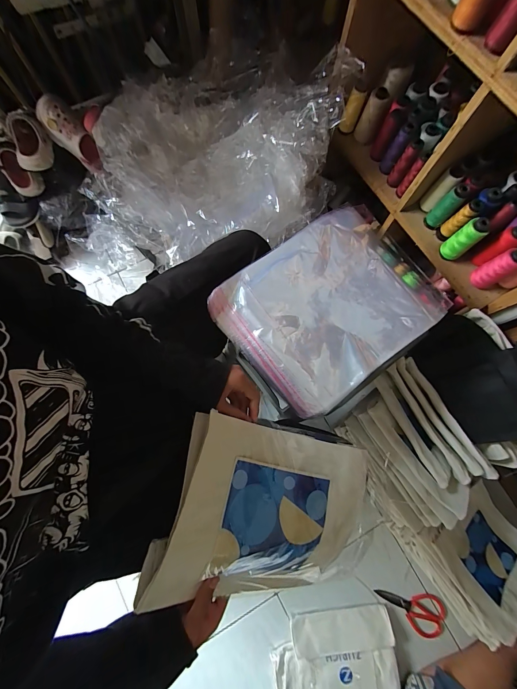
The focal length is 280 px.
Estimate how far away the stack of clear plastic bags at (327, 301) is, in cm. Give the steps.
Edge pixels: (254, 368), (398, 248)
Actual size ≈ 34.4 cm
Size in the image = √((398 − 254)² + (368 − 248)²) = 187 px
Depth = focal length × actual size ÷ size in the image = 280 × 34.4 ÷ 187 = 51.5 cm
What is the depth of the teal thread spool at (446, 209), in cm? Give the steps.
Edge pixels: (426, 226), (468, 186)
Actual size ≈ 14.0 cm
Size in the image = √((468 − 426)² + (226 − 186)²) = 58 px
Depth = focal length × actual size ÷ size in the image = 280 × 14.0 ÷ 58 = 67.6 cm
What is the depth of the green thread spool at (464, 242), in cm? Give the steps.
Edge pixels: (441, 258), (488, 220)
Actual size ≈ 14.0 cm
Size in the image = √((488 − 441)² + (258 − 220)²) = 60 px
Depth = focal length × actual size ÷ size in the image = 280 × 14.0 ÷ 60 = 65.3 cm
